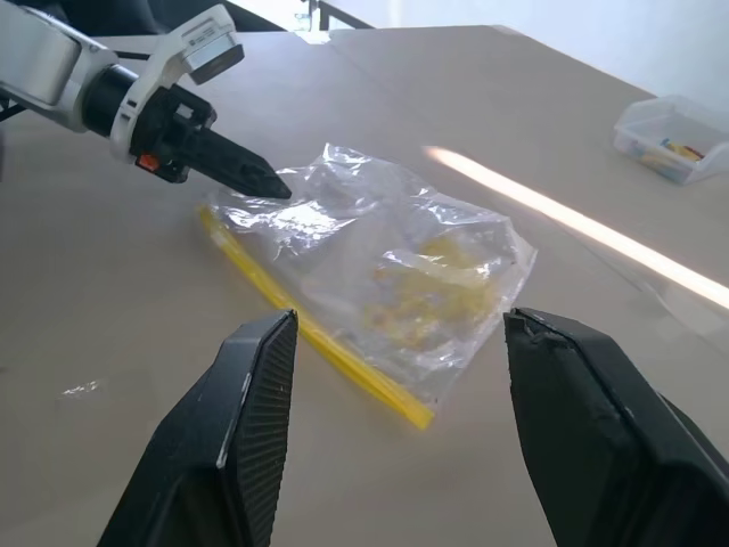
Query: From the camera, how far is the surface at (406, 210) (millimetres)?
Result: That's 330 millimetres.
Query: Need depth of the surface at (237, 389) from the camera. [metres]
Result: I'd estimate 0.067 metres.
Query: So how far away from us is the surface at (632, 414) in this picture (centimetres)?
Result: The surface at (632, 414) sits about 6.1 centimetres away.
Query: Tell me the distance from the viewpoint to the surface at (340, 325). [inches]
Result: 10.3 inches, roughly.
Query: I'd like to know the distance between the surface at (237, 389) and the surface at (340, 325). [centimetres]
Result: It's about 19.6 centimetres.
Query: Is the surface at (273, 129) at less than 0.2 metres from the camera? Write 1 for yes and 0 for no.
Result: 0
